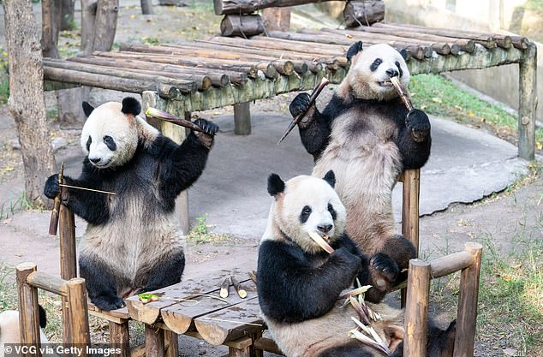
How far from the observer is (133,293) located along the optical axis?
395 inches

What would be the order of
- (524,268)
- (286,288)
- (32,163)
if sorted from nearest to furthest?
(286,288) → (524,268) → (32,163)

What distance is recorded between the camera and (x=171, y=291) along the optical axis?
9.31 m

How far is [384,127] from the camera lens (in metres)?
10.5

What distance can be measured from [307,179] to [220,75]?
228 inches

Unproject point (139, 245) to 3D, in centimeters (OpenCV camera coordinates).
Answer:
(-84, 42, 1002)

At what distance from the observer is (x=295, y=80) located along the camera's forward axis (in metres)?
15.4

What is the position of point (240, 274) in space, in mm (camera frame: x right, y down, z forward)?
(-197, 604, 9930)

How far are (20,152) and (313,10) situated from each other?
2155 centimetres

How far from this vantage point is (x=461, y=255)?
797cm

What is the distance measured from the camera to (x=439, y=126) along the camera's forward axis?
22.9 meters

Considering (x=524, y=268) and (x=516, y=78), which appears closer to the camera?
(x=524, y=268)

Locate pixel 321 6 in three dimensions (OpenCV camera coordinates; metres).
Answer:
(1.30, -4.48, 41.06)

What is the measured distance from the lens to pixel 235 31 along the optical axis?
61.2 feet

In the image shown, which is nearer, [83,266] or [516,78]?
[83,266]

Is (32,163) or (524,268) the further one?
(32,163)

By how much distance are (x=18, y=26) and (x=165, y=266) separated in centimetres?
604

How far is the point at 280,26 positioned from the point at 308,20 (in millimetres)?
12749

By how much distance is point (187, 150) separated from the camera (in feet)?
32.8

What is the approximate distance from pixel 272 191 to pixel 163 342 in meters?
1.35

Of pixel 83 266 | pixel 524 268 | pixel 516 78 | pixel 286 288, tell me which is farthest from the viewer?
pixel 516 78

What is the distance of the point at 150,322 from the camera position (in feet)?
28.7

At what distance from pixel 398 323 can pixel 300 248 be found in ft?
2.29
